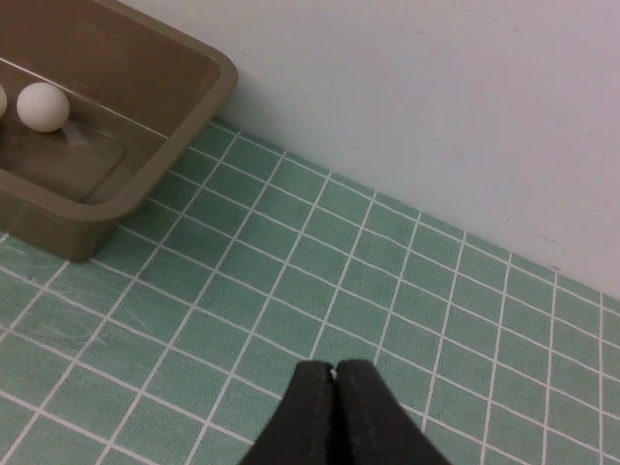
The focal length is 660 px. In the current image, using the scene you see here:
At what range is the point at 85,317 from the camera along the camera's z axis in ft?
1.52

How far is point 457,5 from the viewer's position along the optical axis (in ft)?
1.67

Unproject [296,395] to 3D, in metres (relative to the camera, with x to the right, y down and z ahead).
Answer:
(-0.002, 0.025, 0.100)

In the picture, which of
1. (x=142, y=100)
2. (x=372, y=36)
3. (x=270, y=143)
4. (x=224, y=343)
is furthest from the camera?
(x=270, y=143)

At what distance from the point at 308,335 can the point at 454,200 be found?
21.5cm

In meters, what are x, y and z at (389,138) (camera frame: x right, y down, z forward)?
(0.072, -0.086, 0.607)

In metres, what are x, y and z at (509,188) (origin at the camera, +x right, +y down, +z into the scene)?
(0.182, -0.040, 0.608)

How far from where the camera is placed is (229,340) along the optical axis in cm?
48.7

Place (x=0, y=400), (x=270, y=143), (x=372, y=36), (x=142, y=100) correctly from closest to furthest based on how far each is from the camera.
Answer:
1. (x=0, y=400)
2. (x=372, y=36)
3. (x=142, y=100)
4. (x=270, y=143)

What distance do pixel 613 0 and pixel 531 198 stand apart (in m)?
0.19

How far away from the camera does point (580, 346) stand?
597 mm

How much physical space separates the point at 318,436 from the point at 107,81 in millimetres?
558

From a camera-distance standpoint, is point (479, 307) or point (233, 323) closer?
point (233, 323)

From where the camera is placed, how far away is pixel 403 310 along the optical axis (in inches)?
22.04

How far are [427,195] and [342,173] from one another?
3.31 inches

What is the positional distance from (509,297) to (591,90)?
196 mm

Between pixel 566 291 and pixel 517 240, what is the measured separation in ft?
0.22

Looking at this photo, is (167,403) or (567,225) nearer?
(167,403)

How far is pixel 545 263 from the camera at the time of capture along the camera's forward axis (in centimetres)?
65.2

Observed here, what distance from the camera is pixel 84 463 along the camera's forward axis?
1.312 ft

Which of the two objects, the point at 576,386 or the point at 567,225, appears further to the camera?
the point at 567,225

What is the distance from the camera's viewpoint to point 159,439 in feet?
1.39

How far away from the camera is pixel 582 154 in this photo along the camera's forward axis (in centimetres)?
56.4
